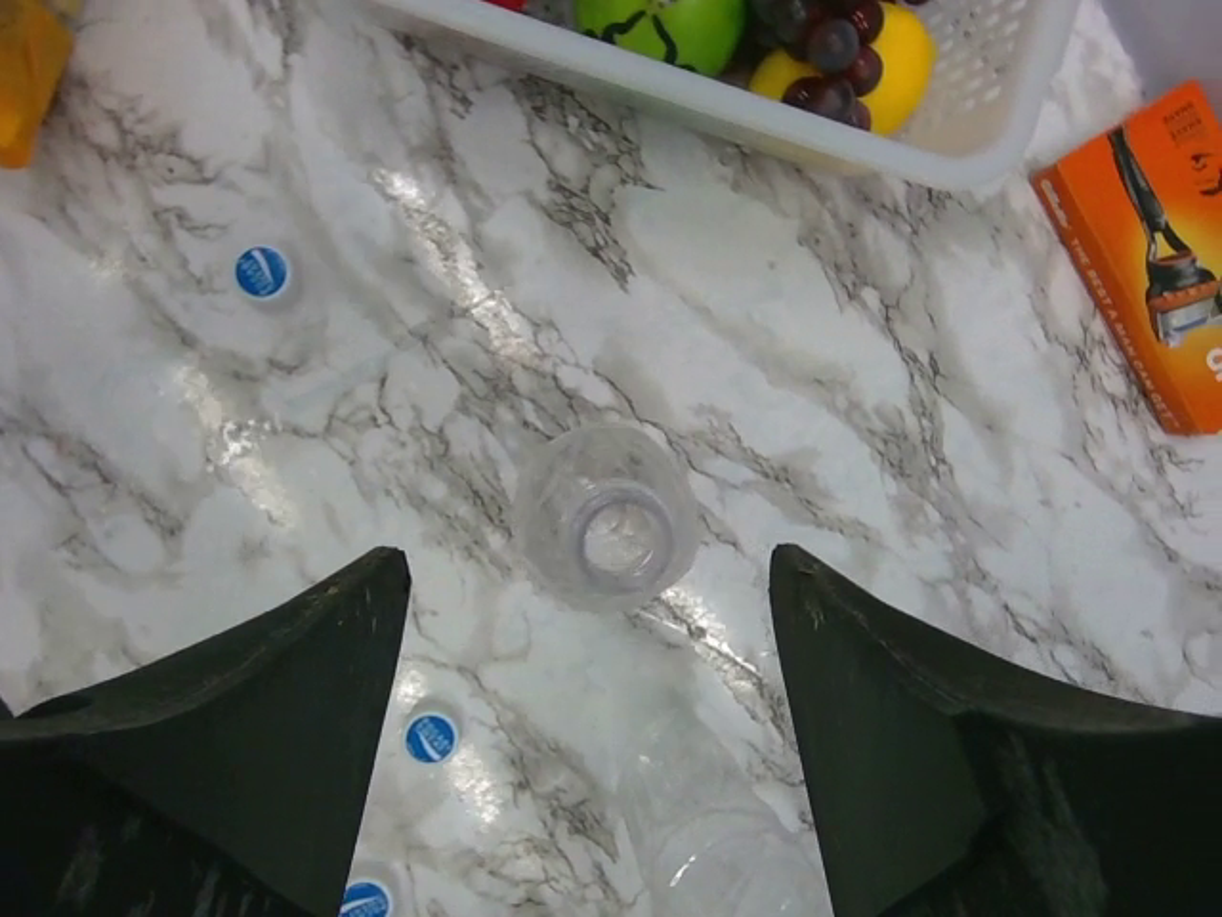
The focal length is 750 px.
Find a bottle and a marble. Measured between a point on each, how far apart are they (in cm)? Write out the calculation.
Bottle: at (718, 854), depth ≈ 41.1 cm
Marble: at (875, 367), depth ≈ 41.8 cm
Offset across the image ≈ 28.3 cm
Depth offset = 41.8 - 41.1 = 0.7 cm
Straight-line distance = √(offset across the image² + depth offset²) = √(28.3² + 0.7²) = 28.3 cm
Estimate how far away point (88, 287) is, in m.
0.370
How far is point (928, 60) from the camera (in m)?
0.350
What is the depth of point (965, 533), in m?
0.426
